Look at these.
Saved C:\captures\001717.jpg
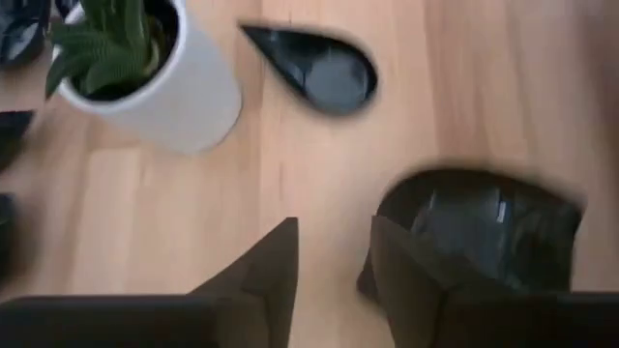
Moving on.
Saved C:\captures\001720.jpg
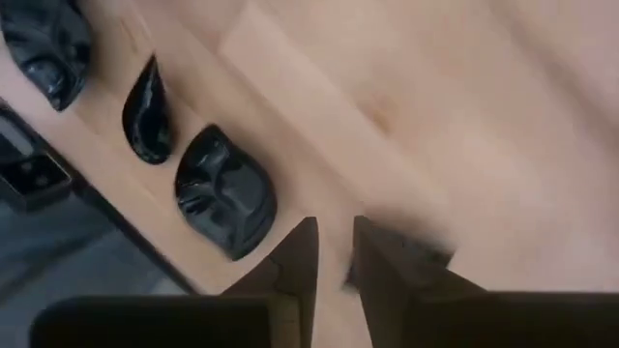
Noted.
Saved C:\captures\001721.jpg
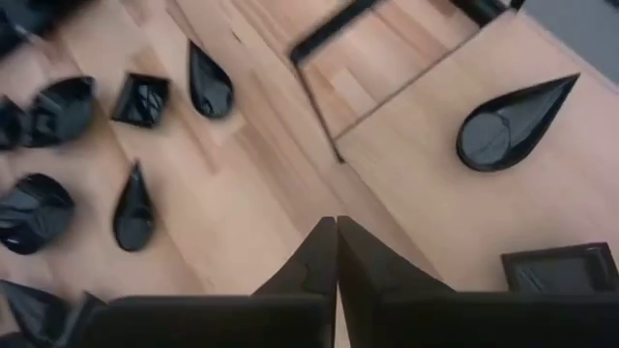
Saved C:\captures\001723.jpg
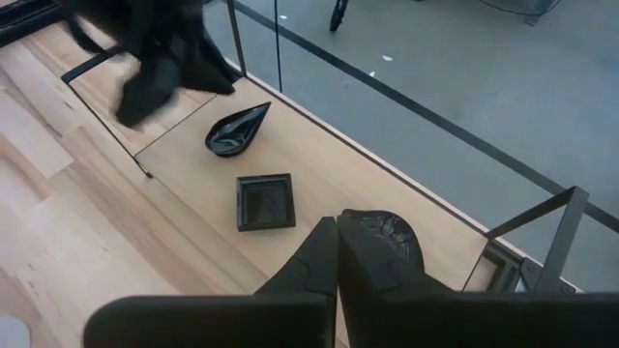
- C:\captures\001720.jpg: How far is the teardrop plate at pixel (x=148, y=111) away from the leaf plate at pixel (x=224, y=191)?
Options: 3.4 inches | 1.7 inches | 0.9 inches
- 3.4 inches
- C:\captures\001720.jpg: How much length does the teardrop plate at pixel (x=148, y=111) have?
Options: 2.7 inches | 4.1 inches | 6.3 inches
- 2.7 inches
